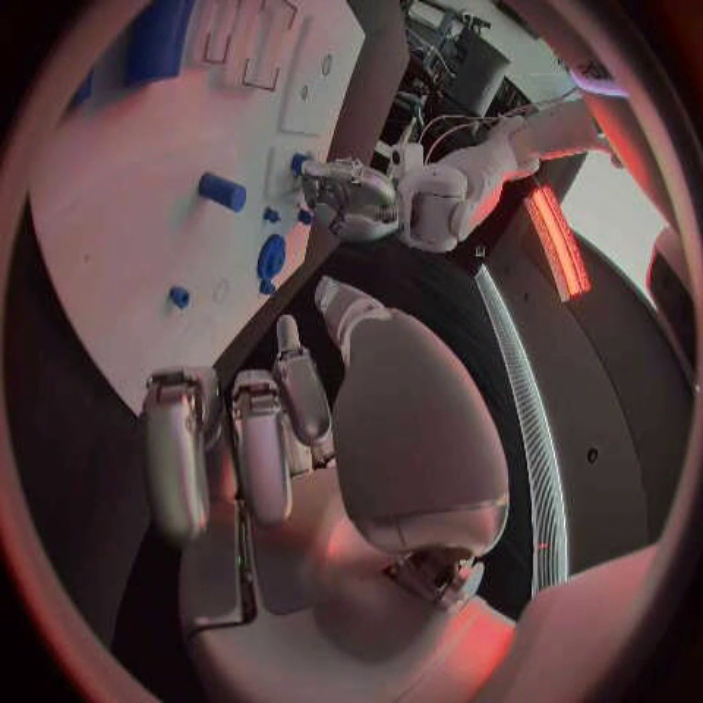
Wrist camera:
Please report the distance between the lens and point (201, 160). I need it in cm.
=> 9 cm
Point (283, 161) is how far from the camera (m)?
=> 0.19 m
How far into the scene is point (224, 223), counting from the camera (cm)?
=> 15 cm
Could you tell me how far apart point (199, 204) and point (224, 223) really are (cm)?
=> 4 cm
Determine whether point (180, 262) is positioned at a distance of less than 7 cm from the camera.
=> no
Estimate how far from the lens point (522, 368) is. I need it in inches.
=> 55 in
